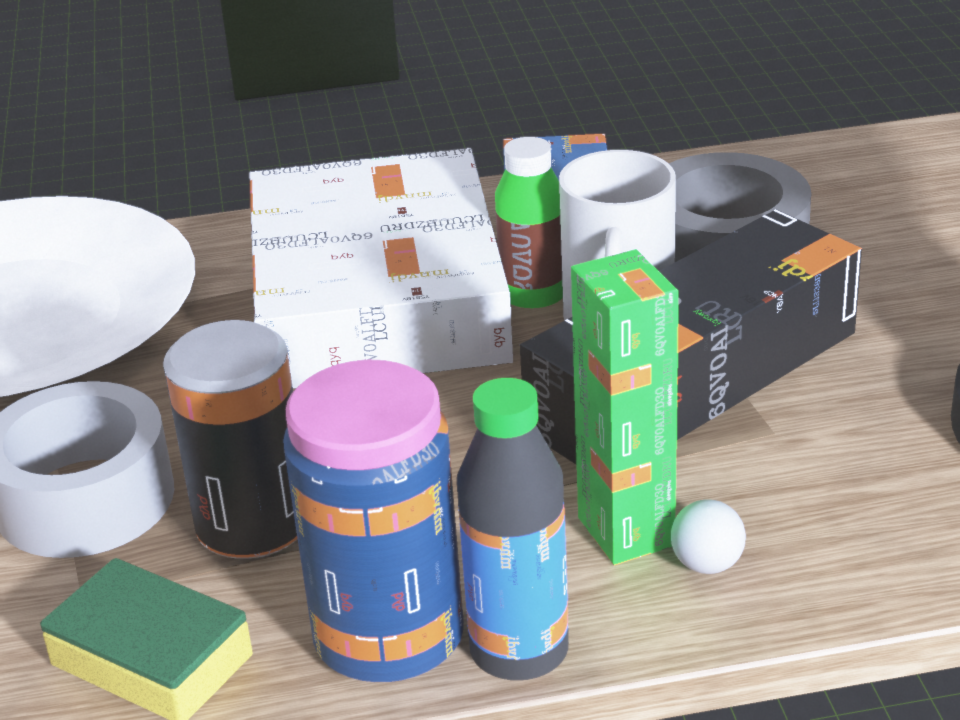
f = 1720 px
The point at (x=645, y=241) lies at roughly 108cm from the camera.
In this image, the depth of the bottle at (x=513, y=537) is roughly 82cm.
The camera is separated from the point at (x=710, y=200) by 123cm.
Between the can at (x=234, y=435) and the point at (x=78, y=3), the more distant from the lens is the point at (x=78, y=3).
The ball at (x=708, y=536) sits 91cm from the camera.
